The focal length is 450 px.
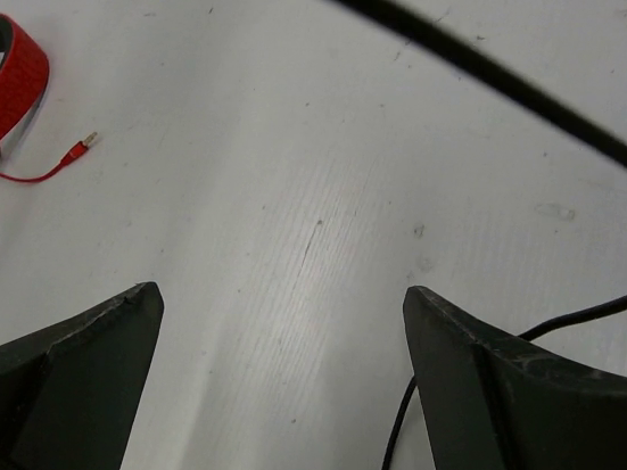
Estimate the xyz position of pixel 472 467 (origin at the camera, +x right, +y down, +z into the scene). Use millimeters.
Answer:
(33, 48, 92)

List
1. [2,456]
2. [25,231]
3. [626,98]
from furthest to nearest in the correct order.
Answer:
[25,231]
[626,98]
[2,456]

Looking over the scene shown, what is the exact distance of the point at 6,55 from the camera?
1.171ft

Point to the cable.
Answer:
(487, 71)

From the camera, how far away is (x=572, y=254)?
16.6cm

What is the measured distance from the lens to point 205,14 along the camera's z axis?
0.322 m

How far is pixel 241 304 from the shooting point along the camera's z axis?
218 mm

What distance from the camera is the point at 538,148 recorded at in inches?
7.30

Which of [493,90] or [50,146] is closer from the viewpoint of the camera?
[493,90]

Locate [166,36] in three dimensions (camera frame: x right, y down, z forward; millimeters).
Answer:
(-110, -149, 333)

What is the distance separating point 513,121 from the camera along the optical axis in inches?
7.66

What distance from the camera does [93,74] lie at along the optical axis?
35.8 cm

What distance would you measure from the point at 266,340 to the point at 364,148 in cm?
10.4

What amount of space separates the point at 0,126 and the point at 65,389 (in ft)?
1.166

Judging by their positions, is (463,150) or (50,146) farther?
(50,146)

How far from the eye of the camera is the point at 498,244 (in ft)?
0.584

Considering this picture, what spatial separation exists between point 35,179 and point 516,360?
1.184 ft

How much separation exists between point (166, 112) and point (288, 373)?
7.80 inches
